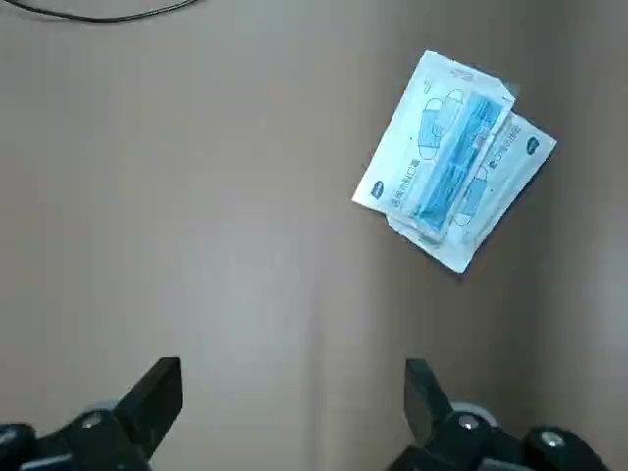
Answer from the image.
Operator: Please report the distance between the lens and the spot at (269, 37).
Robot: It's 56.9 centimeters away.
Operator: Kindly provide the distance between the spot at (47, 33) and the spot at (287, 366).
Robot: Somewhere around 63.5 centimeters.
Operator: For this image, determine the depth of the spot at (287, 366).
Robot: It's about 61.7 centimeters away.
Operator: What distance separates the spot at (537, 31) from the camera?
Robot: 55.9 centimeters or so.
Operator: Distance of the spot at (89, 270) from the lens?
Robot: 61.0 centimeters, roughly.
